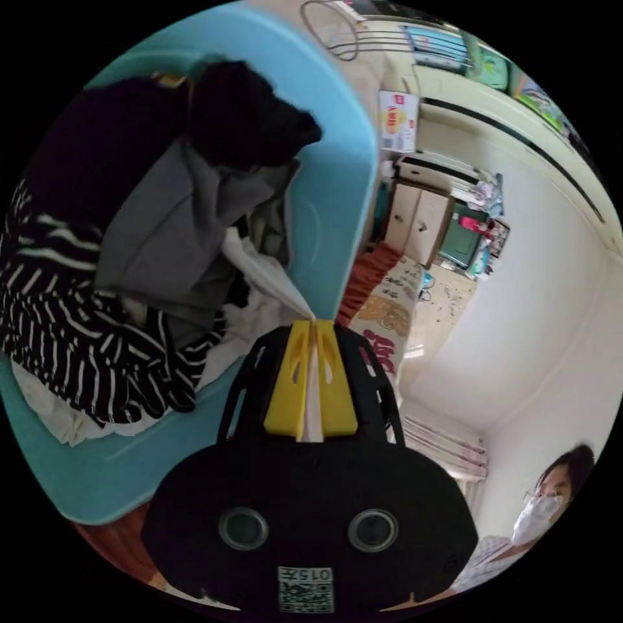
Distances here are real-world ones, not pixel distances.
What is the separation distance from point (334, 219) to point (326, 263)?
0.230 feet

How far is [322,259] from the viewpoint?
27.6cm

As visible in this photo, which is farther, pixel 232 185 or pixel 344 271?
pixel 344 271

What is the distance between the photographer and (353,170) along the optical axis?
19.6 centimetres

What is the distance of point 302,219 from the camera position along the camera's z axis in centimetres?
25.7

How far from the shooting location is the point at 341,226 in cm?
24.1

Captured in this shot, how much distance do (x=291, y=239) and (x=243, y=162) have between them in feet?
0.458

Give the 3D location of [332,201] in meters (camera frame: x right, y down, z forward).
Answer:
(0.025, -0.167, 0.229)

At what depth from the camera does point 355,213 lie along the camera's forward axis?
0.737ft

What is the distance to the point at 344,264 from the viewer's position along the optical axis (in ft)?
0.867

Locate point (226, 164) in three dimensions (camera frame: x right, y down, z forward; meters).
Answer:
(-0.090, -0.157, 0.133)

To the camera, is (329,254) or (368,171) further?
(329,254)

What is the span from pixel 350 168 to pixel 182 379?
344mm

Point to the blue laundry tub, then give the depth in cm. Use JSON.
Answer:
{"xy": [337, 176], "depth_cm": 20.8}

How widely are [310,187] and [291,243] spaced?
0.299 feet

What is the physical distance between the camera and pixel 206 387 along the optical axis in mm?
202

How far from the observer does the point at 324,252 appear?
0.270 m

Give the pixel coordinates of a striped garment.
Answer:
(97, 350)
